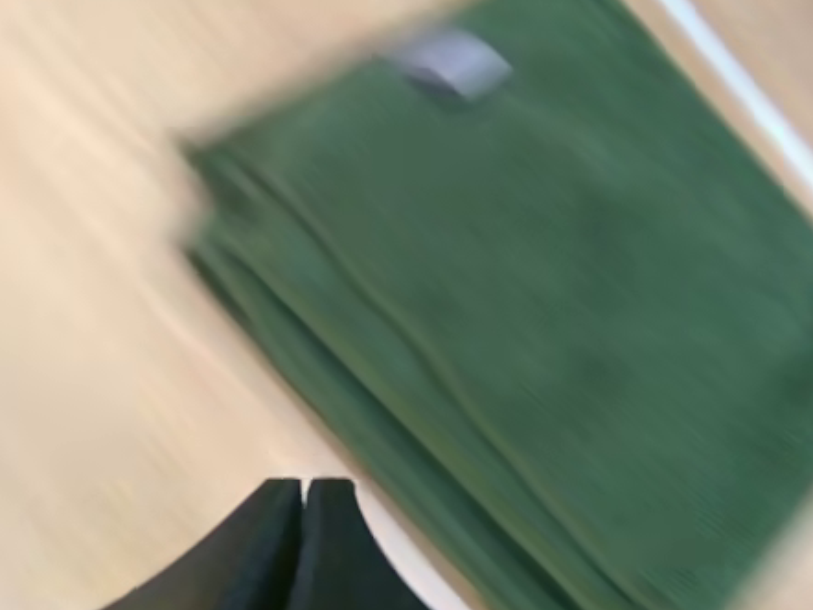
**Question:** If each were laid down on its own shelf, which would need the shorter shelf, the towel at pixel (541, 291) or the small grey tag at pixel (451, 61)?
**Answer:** the small grey tag

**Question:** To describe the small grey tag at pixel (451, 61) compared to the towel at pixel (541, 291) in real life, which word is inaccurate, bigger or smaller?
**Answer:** bigger

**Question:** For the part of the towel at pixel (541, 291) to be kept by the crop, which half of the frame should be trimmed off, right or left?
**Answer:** left

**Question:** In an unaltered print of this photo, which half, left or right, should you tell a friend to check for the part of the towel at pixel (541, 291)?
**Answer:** right

